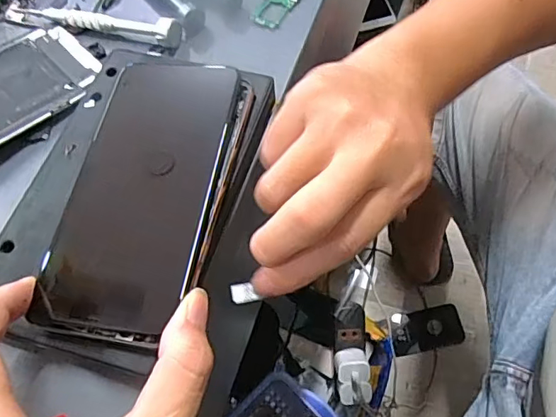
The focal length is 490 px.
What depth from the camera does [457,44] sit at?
0.292m

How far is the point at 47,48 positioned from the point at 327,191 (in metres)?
0.244

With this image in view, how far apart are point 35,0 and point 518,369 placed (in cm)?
49.5

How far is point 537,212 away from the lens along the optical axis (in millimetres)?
474

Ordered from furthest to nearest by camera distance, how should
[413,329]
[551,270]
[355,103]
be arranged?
[413,329] → [551,270] → [355,103]

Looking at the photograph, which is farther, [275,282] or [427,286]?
[427,286]

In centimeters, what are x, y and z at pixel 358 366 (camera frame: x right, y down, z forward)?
(11.0, 21.3, 66.4)

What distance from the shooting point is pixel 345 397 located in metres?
0.665

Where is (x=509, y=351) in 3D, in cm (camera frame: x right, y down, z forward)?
(21.2, 13.0, 43.4)

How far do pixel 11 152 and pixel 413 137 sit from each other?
24.2 centimetres

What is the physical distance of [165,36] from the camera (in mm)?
327

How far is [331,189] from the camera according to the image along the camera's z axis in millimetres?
209

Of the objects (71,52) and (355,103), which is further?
(71,52)

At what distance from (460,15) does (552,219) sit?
26.8 centimetres

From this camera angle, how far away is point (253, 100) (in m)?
0.286

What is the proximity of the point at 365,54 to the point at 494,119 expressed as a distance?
27.9cm

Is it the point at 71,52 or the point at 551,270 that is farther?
the point at 551,270

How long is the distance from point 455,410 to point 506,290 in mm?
491

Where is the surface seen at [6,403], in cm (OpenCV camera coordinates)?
(-9.5, 6.9, 18.5)

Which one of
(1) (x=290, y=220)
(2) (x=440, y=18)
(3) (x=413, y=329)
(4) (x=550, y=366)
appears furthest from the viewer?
(3) (x=413, y=329)

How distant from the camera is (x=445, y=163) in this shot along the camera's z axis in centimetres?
55.6

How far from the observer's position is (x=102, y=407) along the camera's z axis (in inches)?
9.43

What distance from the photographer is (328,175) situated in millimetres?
211
